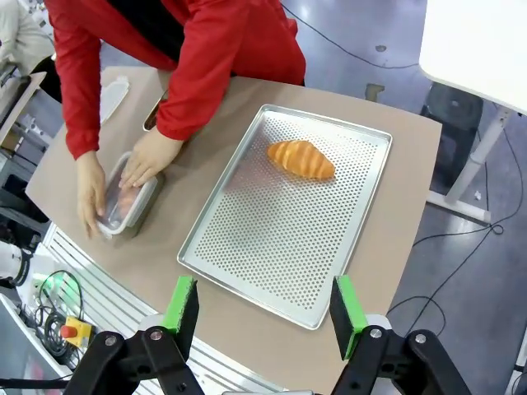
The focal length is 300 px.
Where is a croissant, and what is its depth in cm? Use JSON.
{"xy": [299, 156], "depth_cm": 55.7}
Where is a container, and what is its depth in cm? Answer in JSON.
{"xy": [128, 206], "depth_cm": 62.4}
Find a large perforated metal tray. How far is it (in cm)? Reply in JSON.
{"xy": [273, 234], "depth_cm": 55.6}
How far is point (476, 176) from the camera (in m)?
1.31
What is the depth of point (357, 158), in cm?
57.4
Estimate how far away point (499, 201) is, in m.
1.23
